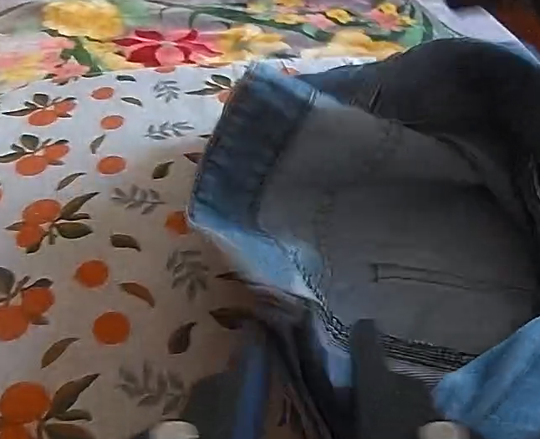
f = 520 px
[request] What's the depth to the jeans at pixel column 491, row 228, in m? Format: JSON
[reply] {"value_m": 0.283}
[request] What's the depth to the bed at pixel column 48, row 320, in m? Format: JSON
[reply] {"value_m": 0.254}
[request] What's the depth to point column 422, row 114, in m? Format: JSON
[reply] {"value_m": 0.294}
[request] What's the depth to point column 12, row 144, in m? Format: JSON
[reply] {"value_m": 0.360}
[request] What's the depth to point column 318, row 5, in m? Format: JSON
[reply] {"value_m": 1.271}
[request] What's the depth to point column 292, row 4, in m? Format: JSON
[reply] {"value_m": 1.255}
